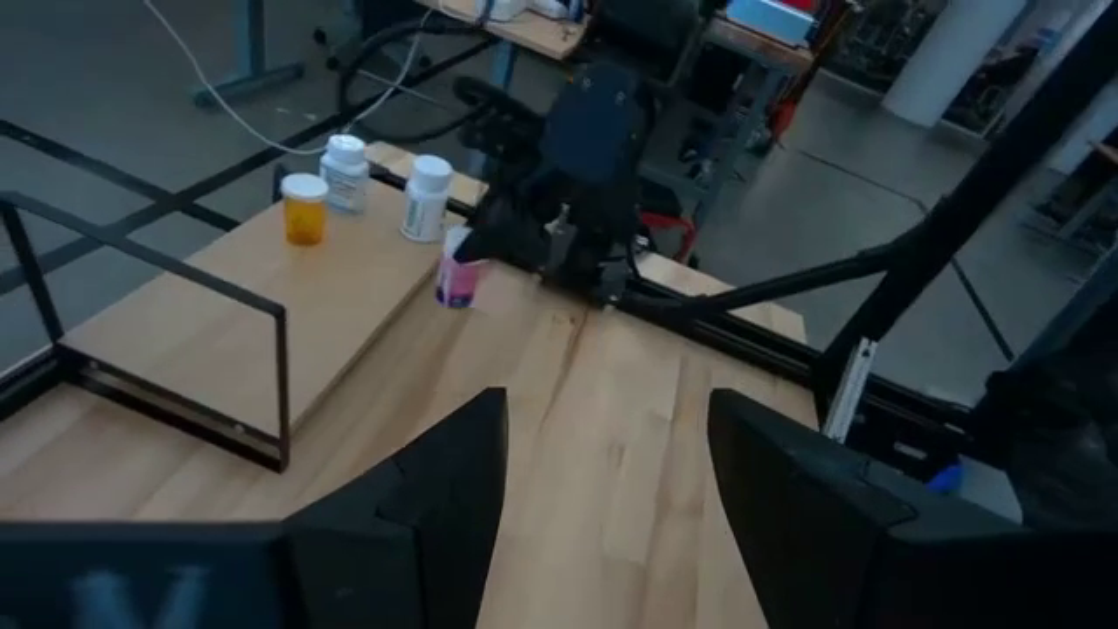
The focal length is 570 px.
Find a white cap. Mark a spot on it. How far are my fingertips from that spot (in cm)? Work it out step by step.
Where the fingertips would meet: at (614, 418), depth ≈ 11.0 cm
White cap: at (304, 186), depth ≈ 59.0 cm
Forward = object depth − fingertip depth = 59.0 − 11.0 = 48.0 cm
Right of the fingertips ≈ -28.0 cm
Down from the fingertips ≈ -15.9 cm
Total distance = √(forward² + right² + down²) = √(48.0² + (-28.0)² + (-15.9)²) = 57.8 cm
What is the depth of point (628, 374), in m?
0.694
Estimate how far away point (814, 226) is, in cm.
342.7
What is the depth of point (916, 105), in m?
5.128
